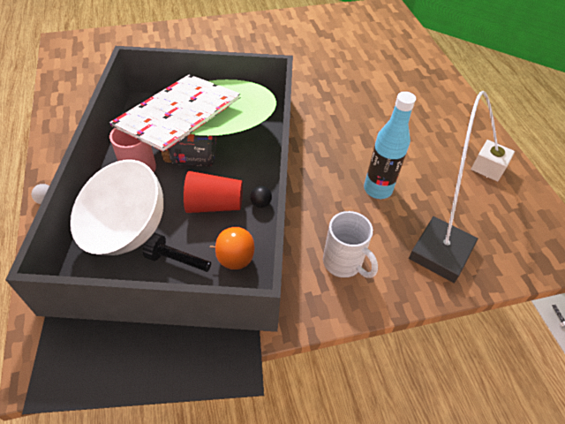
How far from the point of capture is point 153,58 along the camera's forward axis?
1.041 m

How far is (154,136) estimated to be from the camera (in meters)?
0.859

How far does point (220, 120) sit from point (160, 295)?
0.411 meters

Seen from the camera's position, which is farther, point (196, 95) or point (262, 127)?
point (262, 127)

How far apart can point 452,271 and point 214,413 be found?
108.9 centimetres

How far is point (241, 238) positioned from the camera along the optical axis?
2.558 ft

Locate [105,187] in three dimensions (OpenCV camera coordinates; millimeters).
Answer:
(-324, -44, 840)

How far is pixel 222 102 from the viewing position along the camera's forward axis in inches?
36.75

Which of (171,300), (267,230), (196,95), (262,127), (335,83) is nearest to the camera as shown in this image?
(171,300)

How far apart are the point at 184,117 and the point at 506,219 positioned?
66.4cm

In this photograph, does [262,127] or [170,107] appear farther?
[262,127]

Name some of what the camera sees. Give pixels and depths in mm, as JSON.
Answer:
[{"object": "cup", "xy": [211, 193], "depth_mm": 845}, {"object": "mug", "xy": [345, 254], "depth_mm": 770}, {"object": "ball", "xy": [260, 196], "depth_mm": 882}, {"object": "bolt", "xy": [160, 249], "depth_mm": 806}]

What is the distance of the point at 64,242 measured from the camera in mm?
817

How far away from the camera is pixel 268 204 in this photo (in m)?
0.900

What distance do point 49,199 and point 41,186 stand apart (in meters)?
0.144

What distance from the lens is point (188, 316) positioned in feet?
2.395

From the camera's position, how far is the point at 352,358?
1708 millimetres

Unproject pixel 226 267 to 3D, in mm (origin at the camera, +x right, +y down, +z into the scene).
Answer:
(-97, 95, 795)
